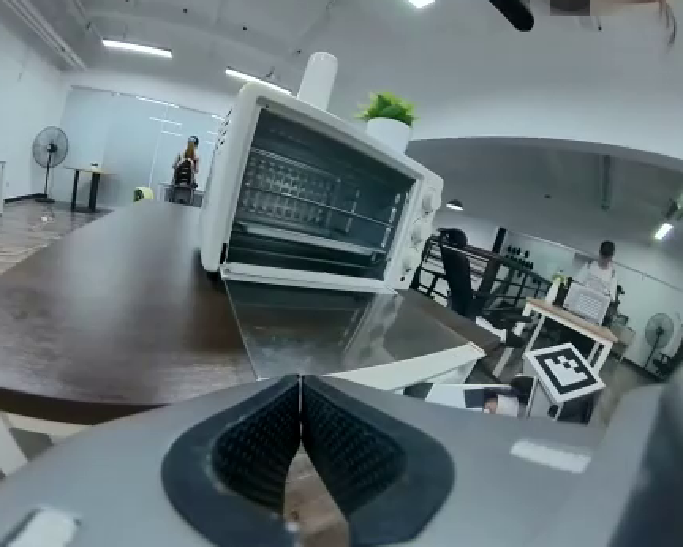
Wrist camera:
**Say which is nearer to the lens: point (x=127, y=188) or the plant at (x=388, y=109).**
plant at (x=388, y=109)

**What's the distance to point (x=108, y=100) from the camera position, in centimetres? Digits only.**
245

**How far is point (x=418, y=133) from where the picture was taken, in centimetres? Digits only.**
297

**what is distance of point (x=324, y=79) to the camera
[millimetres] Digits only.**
386

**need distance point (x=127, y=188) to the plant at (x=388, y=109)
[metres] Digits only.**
5.06

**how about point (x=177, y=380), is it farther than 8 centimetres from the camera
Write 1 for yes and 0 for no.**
1

